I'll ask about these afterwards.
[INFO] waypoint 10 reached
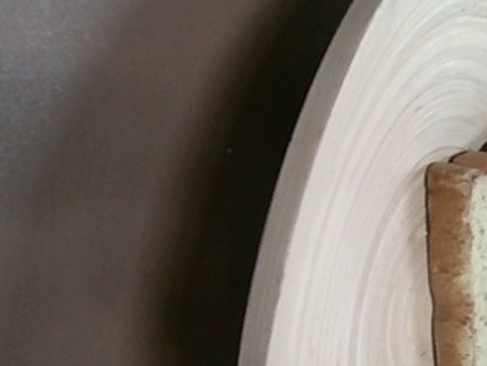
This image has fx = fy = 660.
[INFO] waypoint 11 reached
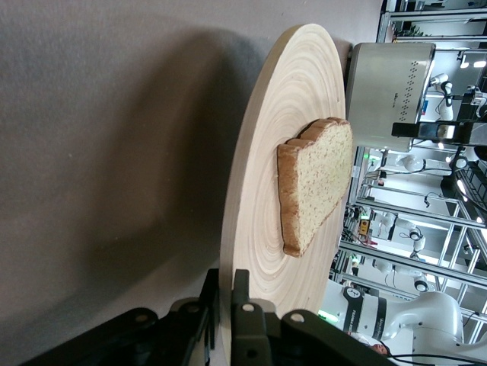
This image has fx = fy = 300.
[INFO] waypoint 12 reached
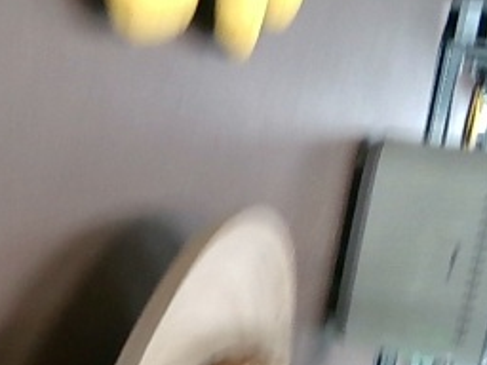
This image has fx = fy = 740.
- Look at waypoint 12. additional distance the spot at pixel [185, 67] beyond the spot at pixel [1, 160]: 13 cm.
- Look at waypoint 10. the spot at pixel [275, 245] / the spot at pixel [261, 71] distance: 7 cm.
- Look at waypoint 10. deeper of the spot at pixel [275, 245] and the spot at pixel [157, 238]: The spot at pixel [157, 238].
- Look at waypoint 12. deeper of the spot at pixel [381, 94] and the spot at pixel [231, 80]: The spot at pixel [381, 94].
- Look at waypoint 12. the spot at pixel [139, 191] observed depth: 33 cm.
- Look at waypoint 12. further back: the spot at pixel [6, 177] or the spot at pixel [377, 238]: The spot at pixel [377, 238].
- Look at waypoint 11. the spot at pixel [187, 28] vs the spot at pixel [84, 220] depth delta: 4 cm.
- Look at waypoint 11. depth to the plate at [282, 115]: 20 cm.
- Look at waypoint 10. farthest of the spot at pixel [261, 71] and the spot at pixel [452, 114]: The spot at pixel [452, 114].
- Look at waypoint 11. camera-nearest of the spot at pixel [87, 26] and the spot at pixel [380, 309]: The spot at pixel [87, 26].
